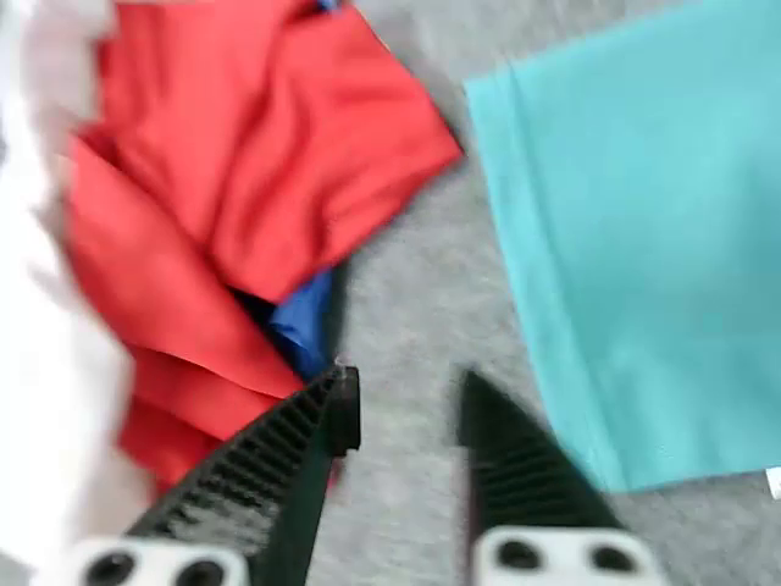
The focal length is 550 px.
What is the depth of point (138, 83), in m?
0.239
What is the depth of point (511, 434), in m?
0.104
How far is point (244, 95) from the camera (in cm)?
22.1
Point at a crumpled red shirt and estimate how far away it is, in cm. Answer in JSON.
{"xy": [245, 183], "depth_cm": 22.0}
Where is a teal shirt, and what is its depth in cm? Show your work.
Location: (647, 233)
Endpoints: (619, 26), (696, 477)
Size in pixels = sqrt((696 - 619)^2 + (477 - 26)^2) = 458 px
Physical size ≈ 16.0 cm
Depth = focal length * physical size / size in pixels = 550 * 16.0 / 458 = 19.2 cm
